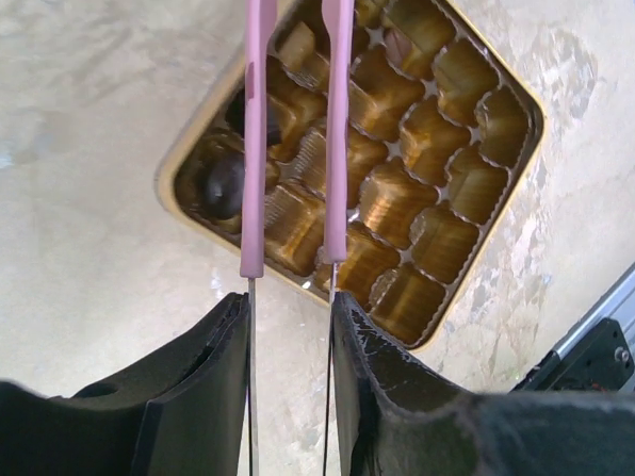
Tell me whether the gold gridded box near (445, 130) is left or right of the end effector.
right

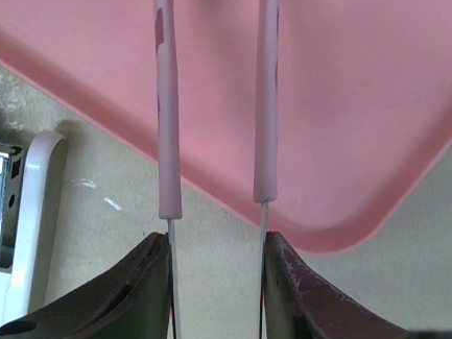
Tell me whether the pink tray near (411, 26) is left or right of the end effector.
right

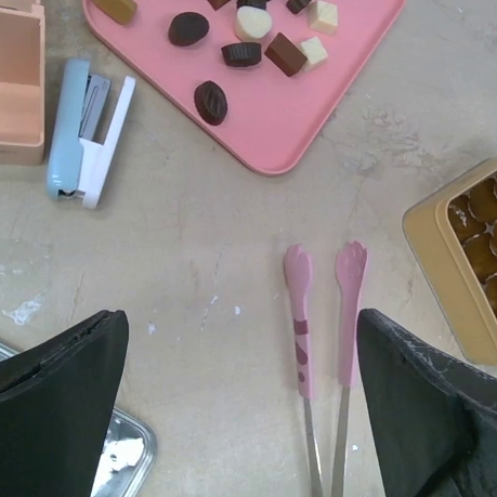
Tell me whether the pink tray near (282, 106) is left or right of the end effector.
right

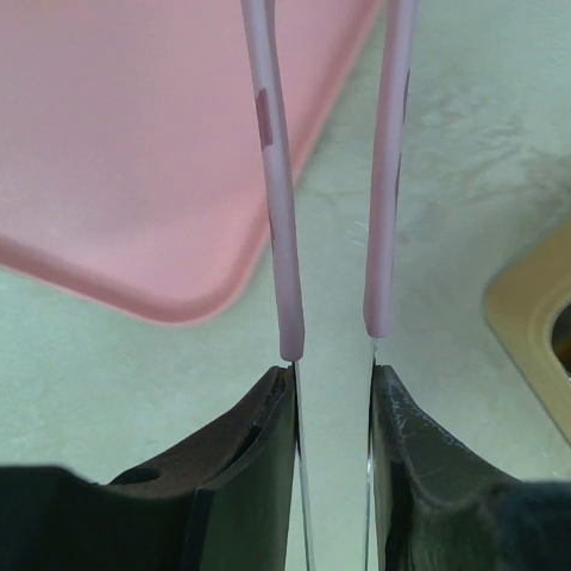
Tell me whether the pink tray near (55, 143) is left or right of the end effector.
left

